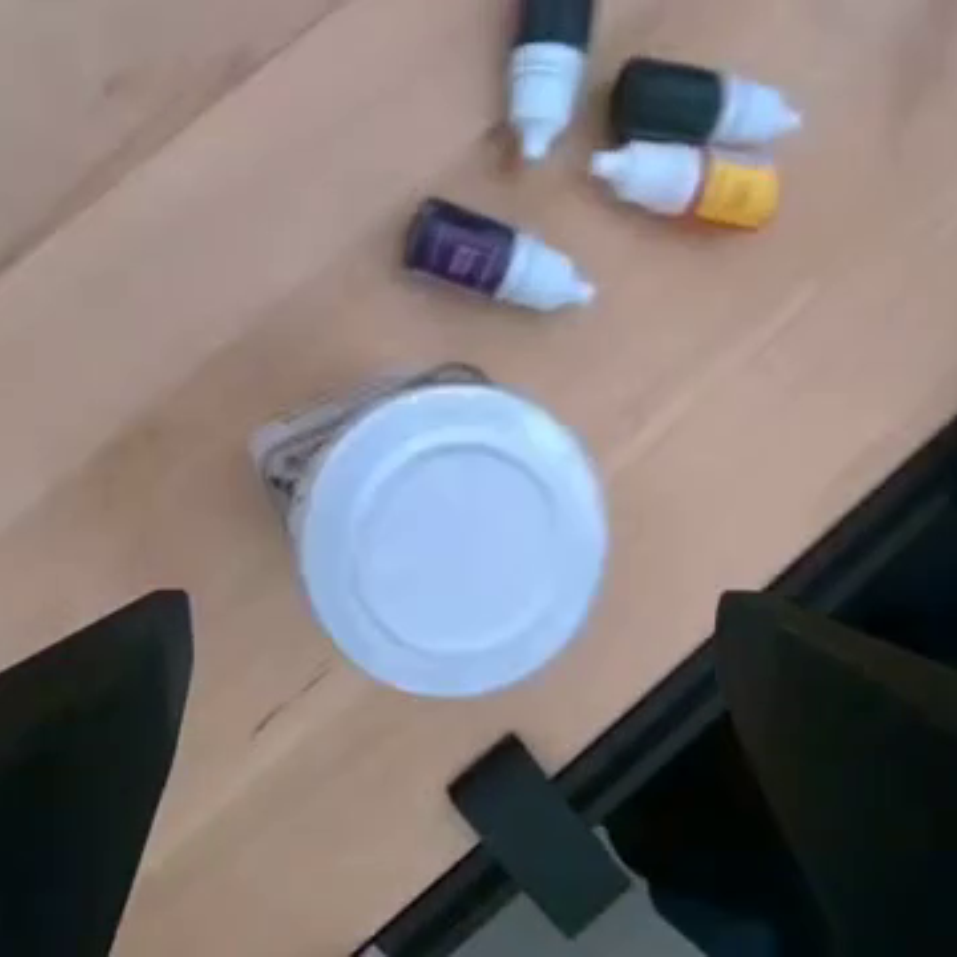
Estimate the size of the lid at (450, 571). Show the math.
Actual span ≈ 4.6 cm
Edges: (450, 386), (450, 695)
Span in pixels = 695 - 386 = 309 px
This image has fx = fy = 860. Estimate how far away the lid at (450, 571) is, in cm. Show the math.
Depth = focal length × actual span / span in pixels = 860 × 4.6 / 309 = 12.8 cm
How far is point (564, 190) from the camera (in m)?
0.230
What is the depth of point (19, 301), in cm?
21.0
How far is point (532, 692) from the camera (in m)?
0.249
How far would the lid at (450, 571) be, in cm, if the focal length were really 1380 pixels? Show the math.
Depth = focal length × actual span / span in pixels = 1380 × 4.6 / 309 = 20.5 cm
